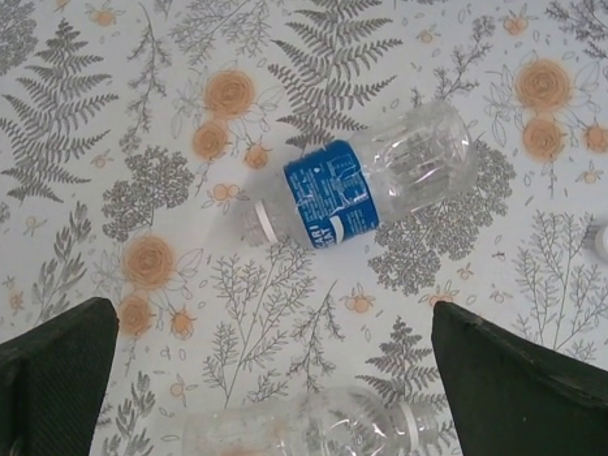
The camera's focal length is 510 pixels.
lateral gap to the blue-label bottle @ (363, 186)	Right: 2.3 in
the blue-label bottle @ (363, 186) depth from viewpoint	12.7 in
